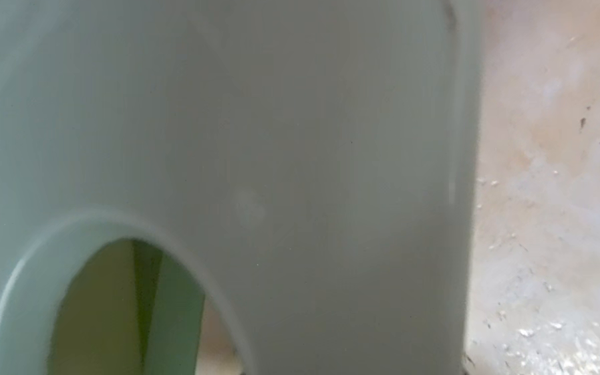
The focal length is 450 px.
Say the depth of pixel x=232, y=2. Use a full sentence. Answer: The estimated depth of pixel x=232, y=2 from the camera is 2.5 in.
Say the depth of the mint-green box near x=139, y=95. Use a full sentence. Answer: The estimated depth of the mint-green box near x=139, y=95 from the camera is 2.8 in.
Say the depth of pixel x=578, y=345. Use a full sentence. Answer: The estimated depth of pixel x=578, y=345 from the camera is 6.8 in.
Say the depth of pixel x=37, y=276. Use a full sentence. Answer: The estimated depth of pixel x=37, y=276 from the camera is 3.6 in.
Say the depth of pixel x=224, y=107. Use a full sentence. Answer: The estimated depth of pixel x=224, y=107 from the camera is 2.7 in.
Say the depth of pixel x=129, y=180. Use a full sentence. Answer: The estimated depth of pixel x=129, y=180 from the camera is 3.0 in.
